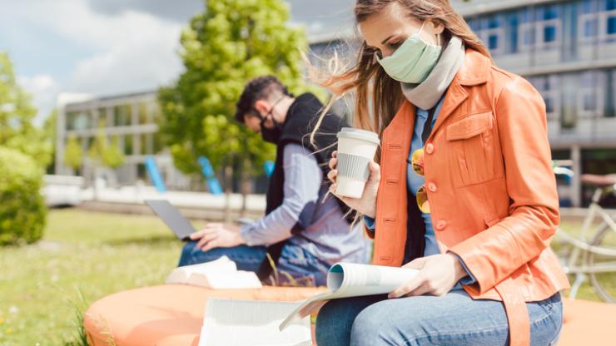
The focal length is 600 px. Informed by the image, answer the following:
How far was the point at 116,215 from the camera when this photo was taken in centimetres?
2381

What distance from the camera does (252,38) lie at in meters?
13.6

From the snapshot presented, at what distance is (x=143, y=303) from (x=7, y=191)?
1062 centimetres

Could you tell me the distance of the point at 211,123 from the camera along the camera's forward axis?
497 inches

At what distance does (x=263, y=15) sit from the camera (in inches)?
531

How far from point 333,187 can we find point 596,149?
1240 inches

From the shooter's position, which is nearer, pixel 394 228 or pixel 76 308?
pixel 394 228

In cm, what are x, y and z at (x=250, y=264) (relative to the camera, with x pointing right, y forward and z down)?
(-33, 351, 53)

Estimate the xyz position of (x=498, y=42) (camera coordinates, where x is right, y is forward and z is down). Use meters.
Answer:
(10.34, 32.84, -7.08)

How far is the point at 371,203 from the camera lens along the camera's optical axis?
2.17 m

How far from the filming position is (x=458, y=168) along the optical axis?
1805 millimetres

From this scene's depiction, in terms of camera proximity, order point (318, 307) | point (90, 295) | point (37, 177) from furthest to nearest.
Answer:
point (37, 177)
point (90, 295)
point (318, 307)

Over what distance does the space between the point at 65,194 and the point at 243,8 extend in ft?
58.0

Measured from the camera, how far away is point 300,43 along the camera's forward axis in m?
13.4

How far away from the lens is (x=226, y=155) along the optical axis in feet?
44.5

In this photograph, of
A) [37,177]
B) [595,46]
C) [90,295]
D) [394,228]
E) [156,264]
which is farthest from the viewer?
[595,46]

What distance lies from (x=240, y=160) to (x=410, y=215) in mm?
12141

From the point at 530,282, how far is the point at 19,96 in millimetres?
26392

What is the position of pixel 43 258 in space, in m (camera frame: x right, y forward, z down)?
(-4.41, 10.08, 1.42)

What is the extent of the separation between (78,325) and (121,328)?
90cm

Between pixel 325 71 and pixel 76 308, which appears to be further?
pixel 76 308

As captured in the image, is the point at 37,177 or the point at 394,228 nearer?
the point at 394,228

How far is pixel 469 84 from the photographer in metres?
1.84
